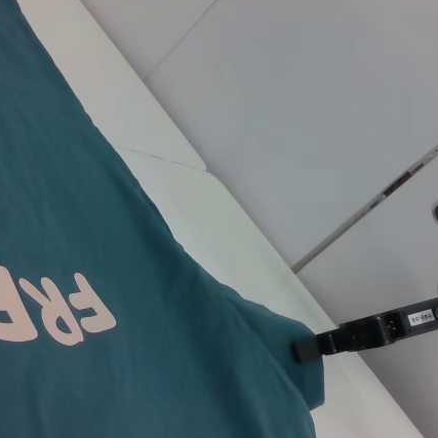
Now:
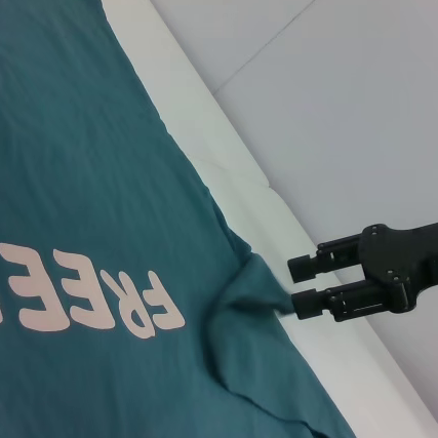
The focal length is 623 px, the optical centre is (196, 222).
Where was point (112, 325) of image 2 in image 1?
[34, 336]
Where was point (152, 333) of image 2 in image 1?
[80, 339]
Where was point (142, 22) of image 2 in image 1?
[62, 11]
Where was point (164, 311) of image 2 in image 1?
[93, 313]
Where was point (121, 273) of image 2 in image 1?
[44, 279]
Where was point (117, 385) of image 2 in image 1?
[41, 398]
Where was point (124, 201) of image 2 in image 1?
[46, 203]
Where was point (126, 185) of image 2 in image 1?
[48, 185]
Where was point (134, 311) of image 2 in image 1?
[60, 317]
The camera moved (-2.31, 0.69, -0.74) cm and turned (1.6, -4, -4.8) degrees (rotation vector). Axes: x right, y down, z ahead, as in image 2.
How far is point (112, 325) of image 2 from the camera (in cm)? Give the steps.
Match in image 1: (34, 336)
Lens distortion: small
Without the rotation = (34, 336) rotated by (-1.6, 4, 4.8) degrees = (69, 340)
Disparity in x = 69 - 112 = -43 px
Pixels from centre = 69 - 196 = -127 px
Depth = (focal length * move right - pixels from centre * move ahead) / disparity = (623 * (-2.31) - (-127) * (-0.74)) / (-43) = (-1439.13 - 93.98) / (-43) = -1533.11 / (-43) = 35.7 cm
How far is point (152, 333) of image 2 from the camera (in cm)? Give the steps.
Match in image 1: (80, 339)
Lens distortion: small
Without the rotation = (80, 339) rotated by (-1.6, 4, 4.8) degrees = (114, 347)
Disparity in x = 114 - 152 = -38 px
Pixels from centre = 114 - 196 = -82 px
Depth = (focal length * move right - pixels from centre * move ahead) / disparity = (623 * (-2.31) - (-82) * (-0.74)) / (-38) = (-1439.13 - 60.68) / (-38) = -1499.81 / (-38) = 39.5 cm
